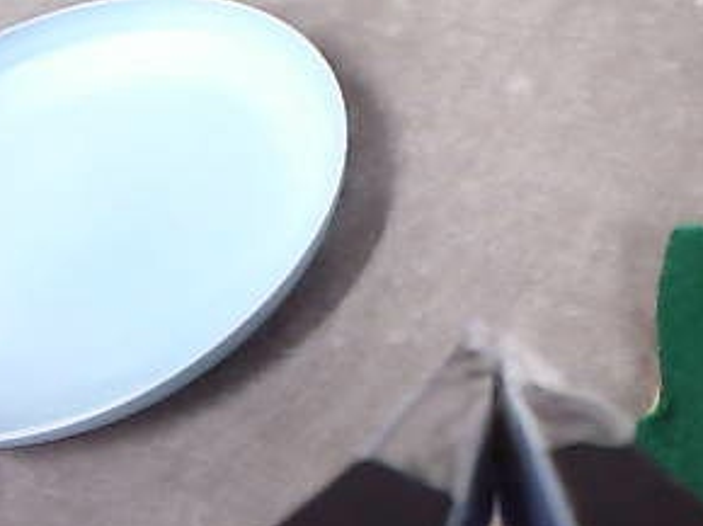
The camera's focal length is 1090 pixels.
* **camera range to the plate near column 69, row 214:** 43 cm
* **further back: the spot at pixel column 115, row 66 or the spot at pixel column 350, row 219:** the spot at pixel column 115, row 66
* **the spot at pixel column 243, row 323/the spot at pixel column 364, row 151 closer to camera:** the spot at pixel column 243, row 323
* **estimated depth of the spot at pixel column 54, row 439:** 37 cm
* **the spot at pixel column 54, row 439 distance from the spot at pixel column 364, row 151:** 14 cm
* **camera-to-spot at pixel column 265, row 279 distance:** 38 cm
